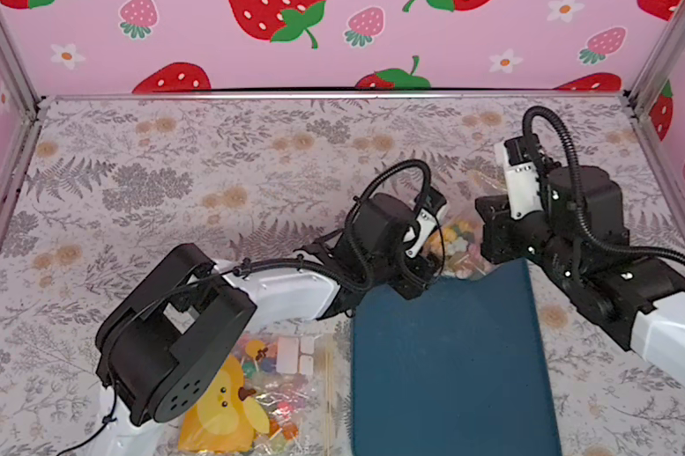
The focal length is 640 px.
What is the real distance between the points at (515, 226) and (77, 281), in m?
0.657
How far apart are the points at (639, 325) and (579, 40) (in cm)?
76.7
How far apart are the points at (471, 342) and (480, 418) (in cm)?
10.7
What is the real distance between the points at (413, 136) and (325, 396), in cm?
50.6
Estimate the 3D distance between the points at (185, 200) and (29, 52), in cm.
41.4
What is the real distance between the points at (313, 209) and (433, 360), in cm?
31.5
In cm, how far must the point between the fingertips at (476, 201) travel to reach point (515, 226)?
11.0
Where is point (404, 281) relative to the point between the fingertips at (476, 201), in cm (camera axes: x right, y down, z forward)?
-9.0, 11.0, 2.8
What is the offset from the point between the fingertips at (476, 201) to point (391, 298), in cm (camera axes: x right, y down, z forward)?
-10.5, 13.6, 3.9
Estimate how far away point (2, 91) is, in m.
1.196
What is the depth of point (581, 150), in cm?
117.1
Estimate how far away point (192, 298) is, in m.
0.587
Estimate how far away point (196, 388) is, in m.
0.550
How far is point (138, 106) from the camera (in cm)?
123.9
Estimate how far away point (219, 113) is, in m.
1.222
